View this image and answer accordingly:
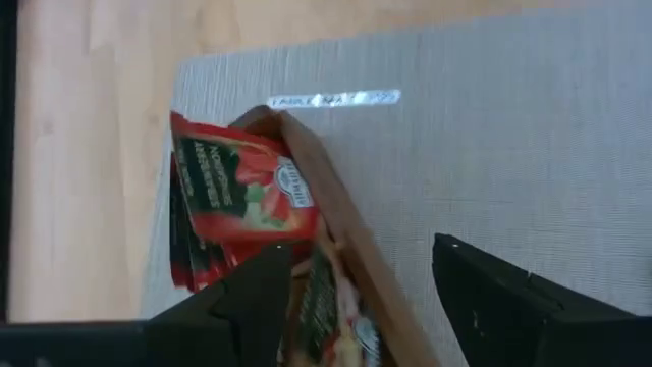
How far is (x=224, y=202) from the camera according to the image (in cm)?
14.6

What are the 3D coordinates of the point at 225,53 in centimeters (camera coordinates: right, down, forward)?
(-8.7, -11.2, 27.6)

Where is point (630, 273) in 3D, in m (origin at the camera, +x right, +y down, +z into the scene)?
(0.146, 0.042, 0.158)

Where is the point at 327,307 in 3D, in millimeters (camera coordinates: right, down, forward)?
(-1, 56, 153)

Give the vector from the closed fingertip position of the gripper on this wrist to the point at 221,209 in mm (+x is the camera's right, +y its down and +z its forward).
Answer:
(-57, -9, 35)

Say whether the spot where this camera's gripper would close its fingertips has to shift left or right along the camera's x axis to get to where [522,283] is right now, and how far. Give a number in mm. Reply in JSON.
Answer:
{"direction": "right", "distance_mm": 30}

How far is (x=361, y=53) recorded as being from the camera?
23.1 cm

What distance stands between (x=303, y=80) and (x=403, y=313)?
0.173 meters

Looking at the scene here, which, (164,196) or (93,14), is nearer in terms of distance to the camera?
(164,196)

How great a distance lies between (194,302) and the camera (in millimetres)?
64

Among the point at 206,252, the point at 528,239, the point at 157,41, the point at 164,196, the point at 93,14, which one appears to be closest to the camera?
the point at 206,252

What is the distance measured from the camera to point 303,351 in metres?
0.145

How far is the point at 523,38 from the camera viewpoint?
0.194m

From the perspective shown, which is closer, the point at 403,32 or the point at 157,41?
the point at 403,32

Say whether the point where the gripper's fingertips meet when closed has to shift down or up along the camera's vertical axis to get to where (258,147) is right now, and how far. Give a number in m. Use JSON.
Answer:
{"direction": "up", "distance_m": 0.040}

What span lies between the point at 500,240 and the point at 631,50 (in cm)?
12.2

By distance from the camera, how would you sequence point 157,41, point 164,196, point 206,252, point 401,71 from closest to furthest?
point 206,252 < point 401,71 < point 164,196 < point 157,41

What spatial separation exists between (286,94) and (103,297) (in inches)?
9.03

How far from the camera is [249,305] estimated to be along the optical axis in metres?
0.066

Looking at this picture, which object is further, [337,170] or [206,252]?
[337,170]

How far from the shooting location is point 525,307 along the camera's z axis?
6.2 cm

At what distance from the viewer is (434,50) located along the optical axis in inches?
8.36

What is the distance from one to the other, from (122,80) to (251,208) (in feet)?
0.849

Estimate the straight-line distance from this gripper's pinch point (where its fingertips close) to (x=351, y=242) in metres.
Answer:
0.052

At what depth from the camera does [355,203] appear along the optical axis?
0.213 metres

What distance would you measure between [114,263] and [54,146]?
0.158 metres

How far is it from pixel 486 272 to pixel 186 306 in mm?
64
